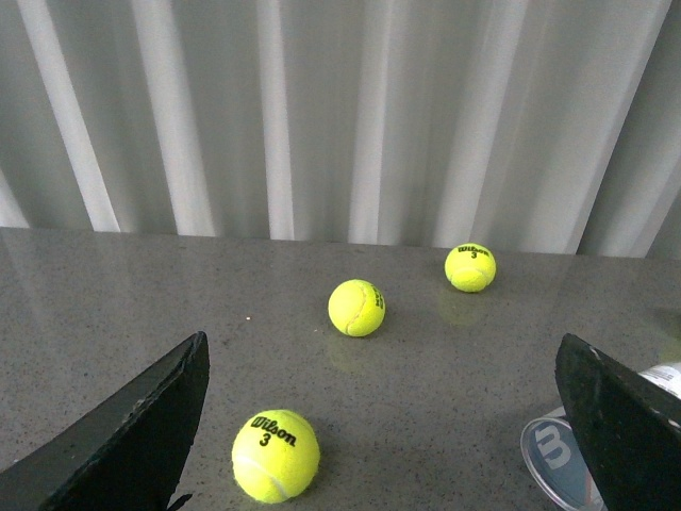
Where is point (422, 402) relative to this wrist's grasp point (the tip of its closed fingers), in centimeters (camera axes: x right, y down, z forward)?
(7.5, 12.1, 32.6)

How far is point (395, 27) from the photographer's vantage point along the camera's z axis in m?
0.53

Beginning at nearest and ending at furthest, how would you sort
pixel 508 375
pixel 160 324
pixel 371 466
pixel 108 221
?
pixel 371 466 → pixel 508 375 → pixel 160 324 → pixel 108 221

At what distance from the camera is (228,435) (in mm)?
383

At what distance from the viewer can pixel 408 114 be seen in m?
0.60

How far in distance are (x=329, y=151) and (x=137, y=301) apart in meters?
0.34

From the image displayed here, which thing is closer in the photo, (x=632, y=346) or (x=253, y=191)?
(x=632, y=346)

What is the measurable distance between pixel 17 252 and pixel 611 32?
2.868 ft

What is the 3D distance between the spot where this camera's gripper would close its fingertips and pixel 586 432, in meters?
0.05

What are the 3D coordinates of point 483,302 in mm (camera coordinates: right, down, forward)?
(198, 57, 585)

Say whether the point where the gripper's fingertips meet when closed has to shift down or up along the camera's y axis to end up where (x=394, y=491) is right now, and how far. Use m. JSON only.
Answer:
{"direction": "down", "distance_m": 0.168}

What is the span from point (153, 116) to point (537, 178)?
0.59 metres

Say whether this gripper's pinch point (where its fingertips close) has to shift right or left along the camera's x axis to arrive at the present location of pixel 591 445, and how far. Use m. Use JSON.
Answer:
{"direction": "right", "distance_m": 0.043}

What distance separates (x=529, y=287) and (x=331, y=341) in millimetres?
322

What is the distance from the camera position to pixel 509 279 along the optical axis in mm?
643

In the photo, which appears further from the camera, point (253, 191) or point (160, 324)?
point (253, 191)

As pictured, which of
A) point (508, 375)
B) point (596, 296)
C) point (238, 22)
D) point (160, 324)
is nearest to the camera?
point (508, 375)

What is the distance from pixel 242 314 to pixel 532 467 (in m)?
0.35

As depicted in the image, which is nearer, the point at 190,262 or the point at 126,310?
the point at 126,310

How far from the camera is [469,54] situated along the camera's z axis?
568mm

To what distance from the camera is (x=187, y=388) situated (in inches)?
3.43

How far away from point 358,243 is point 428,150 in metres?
0.18

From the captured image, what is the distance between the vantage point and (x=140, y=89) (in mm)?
597

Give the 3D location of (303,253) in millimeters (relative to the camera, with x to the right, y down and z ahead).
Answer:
(-57, -12, 669)

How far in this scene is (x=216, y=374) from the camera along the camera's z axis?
1.459ft

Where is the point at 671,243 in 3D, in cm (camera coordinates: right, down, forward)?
(56.6, -3.2, 71.8)

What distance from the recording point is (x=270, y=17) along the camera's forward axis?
52.1 centimetres
